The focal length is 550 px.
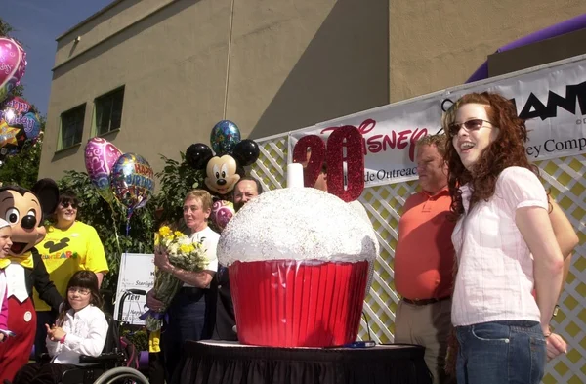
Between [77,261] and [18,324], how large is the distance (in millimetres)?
757

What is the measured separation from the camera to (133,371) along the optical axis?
3.04 m

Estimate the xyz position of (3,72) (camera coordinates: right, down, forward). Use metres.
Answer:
(-2.00, -0.82, 3.78)

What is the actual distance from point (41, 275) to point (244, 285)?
7.66 feet

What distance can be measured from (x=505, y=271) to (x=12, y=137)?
149 inches

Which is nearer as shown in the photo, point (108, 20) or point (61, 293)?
point (61, 293)

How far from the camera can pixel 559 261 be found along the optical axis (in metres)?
1.22

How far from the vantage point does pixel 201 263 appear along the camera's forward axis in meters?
2.37

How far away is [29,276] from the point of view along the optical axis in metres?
3.19

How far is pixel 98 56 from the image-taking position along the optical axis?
38.7 feet

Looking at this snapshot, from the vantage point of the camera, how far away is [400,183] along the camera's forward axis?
3504 mm

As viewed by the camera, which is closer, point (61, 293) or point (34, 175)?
point (61, 293)

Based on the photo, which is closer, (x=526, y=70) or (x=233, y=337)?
(x=233, y=337)

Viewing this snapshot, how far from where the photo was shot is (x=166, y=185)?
730 centimetres

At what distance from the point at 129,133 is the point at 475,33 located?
7433mm

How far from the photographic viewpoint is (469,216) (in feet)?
4.54

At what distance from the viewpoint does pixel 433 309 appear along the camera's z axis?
1978 millimetres

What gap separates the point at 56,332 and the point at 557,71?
306 centimetres

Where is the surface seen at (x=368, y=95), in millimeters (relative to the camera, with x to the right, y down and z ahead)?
(980, -1252, 7094)

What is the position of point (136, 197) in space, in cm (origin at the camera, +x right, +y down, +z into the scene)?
(-148, 6, 518)

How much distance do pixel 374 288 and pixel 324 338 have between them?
2191mm

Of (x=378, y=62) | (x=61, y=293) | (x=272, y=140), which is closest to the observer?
(x=61, y=293)

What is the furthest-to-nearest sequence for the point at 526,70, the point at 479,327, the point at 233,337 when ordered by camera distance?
the point at 526,70, the point at 233,337, the point at 479,327
